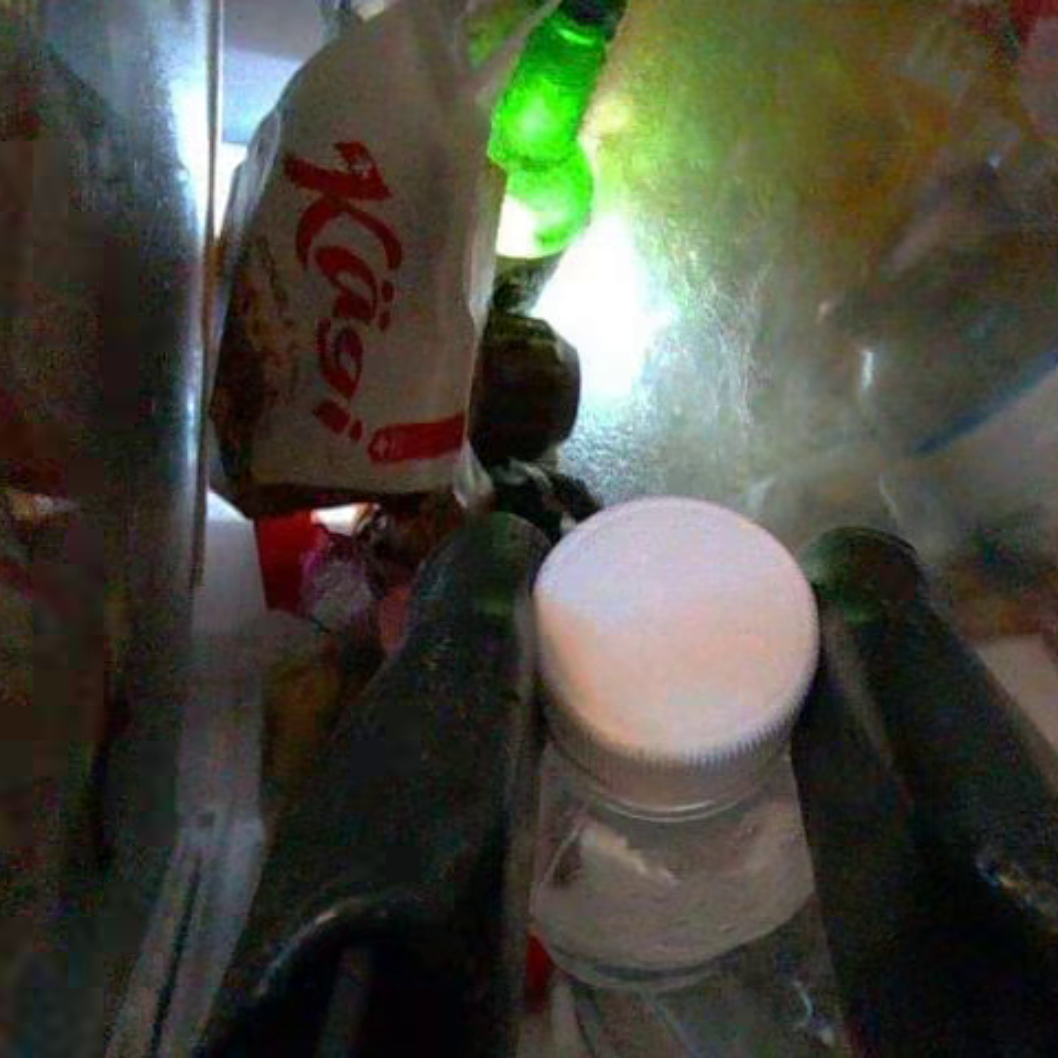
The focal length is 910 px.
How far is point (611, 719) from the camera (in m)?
0.08
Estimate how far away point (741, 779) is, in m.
0.09
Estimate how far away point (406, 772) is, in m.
0.06
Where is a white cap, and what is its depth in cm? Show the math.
Location: (677, 616)
Edges: (676, 499), (676, 807)
Size in pixels = 807 - 499 = 308 px
Actual size ≈ 3.1 cm
Depth = focal length * actual size / size in pixels = 910 * 3.1 / 308 = 9.2 cm
